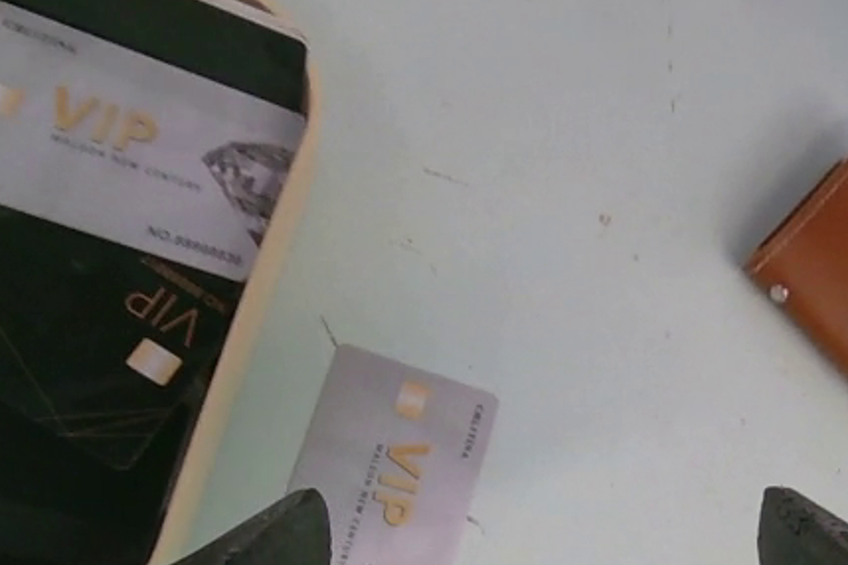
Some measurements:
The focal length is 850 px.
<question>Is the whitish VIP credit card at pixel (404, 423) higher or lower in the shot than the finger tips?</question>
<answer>Higher</answer>
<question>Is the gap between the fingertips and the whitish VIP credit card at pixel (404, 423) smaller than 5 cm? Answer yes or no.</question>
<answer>No</answer>
